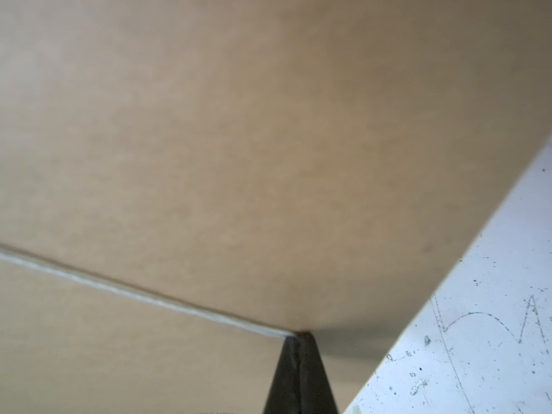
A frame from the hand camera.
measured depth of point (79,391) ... 140 mm.
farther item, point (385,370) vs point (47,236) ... Point (385,370).
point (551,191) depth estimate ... 320 mm.
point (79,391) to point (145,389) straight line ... 32 mm.
